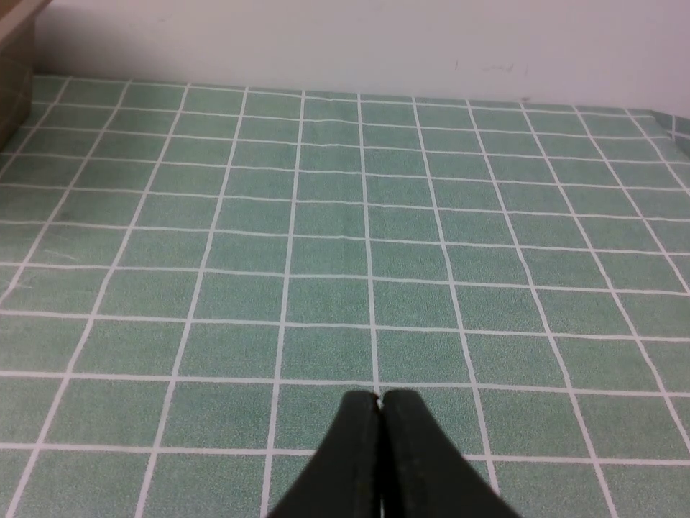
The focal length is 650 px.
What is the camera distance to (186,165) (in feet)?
1.536

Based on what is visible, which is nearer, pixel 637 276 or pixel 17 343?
pixel 17 343

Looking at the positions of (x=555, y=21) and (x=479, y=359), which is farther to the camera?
(x=555, y=21)

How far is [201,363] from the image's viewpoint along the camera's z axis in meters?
0.320

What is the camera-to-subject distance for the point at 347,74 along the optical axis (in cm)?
57.5

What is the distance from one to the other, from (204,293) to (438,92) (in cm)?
32.5

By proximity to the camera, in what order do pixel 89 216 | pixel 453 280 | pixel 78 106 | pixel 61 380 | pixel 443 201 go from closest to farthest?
pixel 61 380 → pixel 453 280 → pixel 89 216 → pixel 443 201 → pixel 78 106

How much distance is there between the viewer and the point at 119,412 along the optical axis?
0.964 feet

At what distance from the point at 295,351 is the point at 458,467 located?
248 mm

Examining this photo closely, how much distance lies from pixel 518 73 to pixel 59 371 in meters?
0.448

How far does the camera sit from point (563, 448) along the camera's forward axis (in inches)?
11.56

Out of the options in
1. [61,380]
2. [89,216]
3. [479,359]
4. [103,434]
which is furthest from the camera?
[89,216]

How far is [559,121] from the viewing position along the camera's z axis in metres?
0.570

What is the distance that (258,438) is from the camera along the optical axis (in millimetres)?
287

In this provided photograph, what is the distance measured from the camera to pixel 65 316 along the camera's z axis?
0.340m

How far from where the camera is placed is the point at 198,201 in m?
0.432

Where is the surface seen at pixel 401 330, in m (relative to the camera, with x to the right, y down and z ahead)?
(0.030, 0.038, 0.347)

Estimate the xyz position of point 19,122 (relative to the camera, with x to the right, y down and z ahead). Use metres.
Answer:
(-0.239, -0.100, 0.490)

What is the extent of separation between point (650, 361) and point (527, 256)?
99 mm

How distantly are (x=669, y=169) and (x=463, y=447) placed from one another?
1.110ft

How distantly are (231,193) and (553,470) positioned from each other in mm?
269

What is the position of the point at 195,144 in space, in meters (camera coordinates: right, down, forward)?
(-0.111, -0.085, 0.493)

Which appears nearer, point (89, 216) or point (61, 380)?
point (61, 380)
